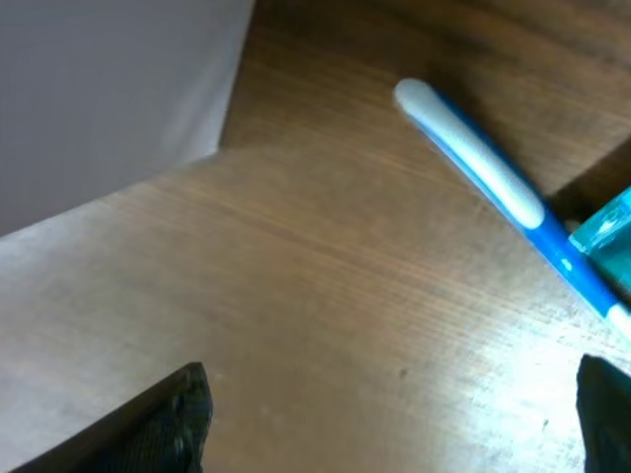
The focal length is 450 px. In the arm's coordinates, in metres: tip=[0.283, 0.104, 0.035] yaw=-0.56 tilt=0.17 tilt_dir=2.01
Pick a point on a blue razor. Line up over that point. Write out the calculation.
Blue razor: at (453, 132)
Where the gripper would land: (398, 288)
Gap right in the picture ≈ 0.014 m
Gap up in the picture ≈ 0.050 m
Picture right, in the arm's axes = (cos(yaw), sin(yaw)) = (cos(-0.56), sin(-0.56)) = (0.847, -0.531)
Picture up, in the arm's axes = (-sin(yaw), cos(yaw)) = (0.531, 0.847)
Move = gap right × picture right + gap up × picture up = 0.014 × (0.847, -0.531) + 0.050 × (0.531, 0.847) = (0.038, 0.035) m
New position = tip + move = (0.283, 0.104) + (0.038, 0.035) = (0.321, 0.139) m
Distance to move = √(0.038² + 0.035²) = 0.052 m
Already lined up (within 0.02 m)? 0.052 ≥ 0.02, so no
